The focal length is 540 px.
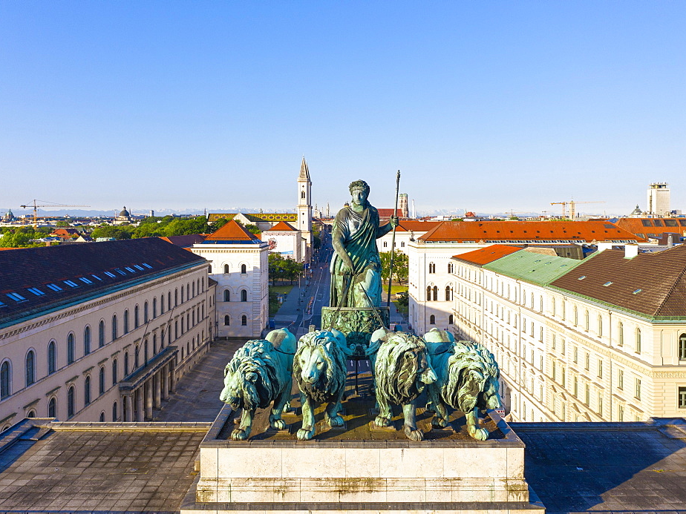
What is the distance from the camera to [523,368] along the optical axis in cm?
4896

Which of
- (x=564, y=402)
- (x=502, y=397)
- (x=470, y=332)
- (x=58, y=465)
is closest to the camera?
(x=58, y=465)

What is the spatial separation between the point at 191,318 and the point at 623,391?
1872 inches

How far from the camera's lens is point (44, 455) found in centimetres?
1927

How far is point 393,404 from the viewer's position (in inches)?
712

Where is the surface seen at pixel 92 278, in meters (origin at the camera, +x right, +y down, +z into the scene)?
(-19.13, 1.65, 41.83)

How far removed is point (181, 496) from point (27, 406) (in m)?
19.3

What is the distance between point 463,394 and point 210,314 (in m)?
63.7

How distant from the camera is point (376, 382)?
54.0 ft

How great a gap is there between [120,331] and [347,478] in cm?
3398

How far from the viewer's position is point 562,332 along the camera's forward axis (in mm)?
41015

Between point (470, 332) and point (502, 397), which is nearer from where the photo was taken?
point (502, 397)

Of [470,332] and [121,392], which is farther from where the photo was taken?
[470,332]

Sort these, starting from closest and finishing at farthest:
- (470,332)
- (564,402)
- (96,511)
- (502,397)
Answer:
(96,511)
(564,402)
(502,397)
(470,332)

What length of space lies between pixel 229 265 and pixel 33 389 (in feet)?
155

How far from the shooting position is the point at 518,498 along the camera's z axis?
49.1 ft

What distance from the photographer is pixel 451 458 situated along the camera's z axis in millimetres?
15049

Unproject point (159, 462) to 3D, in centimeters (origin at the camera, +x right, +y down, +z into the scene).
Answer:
(-633, 709, 1886)

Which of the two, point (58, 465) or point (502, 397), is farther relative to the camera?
point (502, 397)

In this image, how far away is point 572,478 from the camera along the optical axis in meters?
17.3

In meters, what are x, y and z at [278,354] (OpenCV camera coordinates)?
(-2.03, 3.04, 17.04)

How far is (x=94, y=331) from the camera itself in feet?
129

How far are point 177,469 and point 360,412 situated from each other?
645 centimetres
